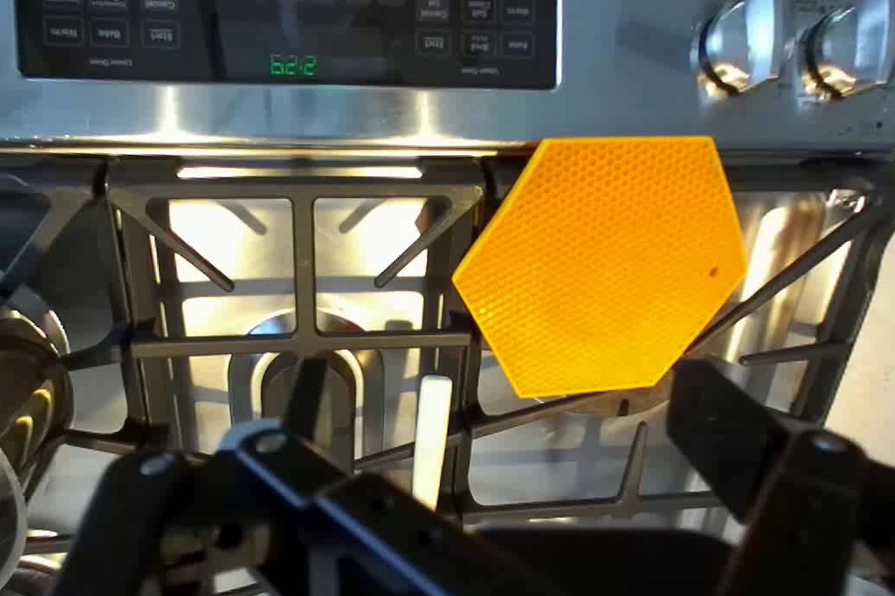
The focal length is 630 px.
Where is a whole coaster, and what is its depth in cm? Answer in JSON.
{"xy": [606, 266], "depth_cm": 38.2}
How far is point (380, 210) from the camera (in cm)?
42.9
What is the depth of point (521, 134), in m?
0.365
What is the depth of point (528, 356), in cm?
40.5
